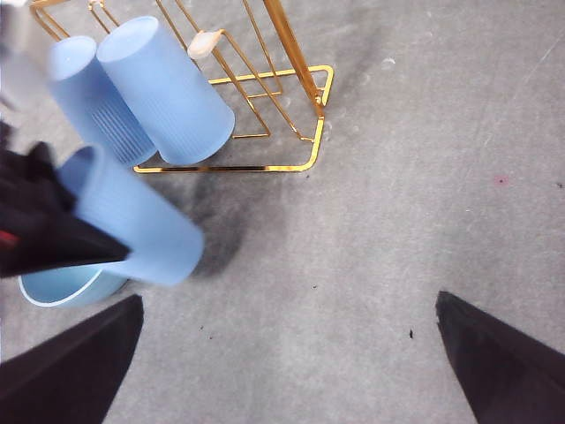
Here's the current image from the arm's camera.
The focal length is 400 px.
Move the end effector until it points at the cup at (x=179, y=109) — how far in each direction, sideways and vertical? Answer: Move the gripper 9.3 centimeters to the left and 3.0 centimeters up.
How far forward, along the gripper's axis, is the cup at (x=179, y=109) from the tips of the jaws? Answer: Approximately 23.9 centimeters.
